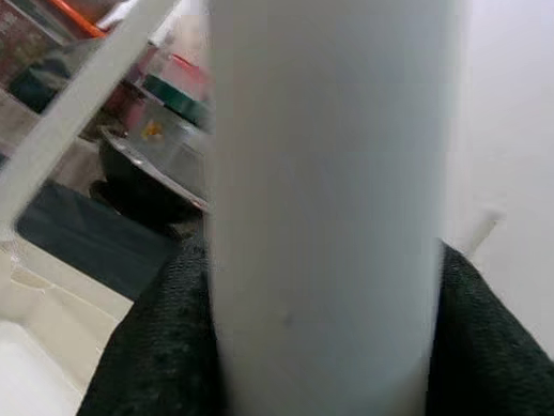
Of the point at [276, 113] and the point at [36, 353], nearest the camera position is the point at [276, 113].
The point at [225, 384] lies at roughly 0.065 meters from the camera.
The camera's distance to the point at [218, 248] comes out to 0.063 meters.
Measured point to point, the point at [218, 248] and the point at [276, 113] are 0.021 meters apart.
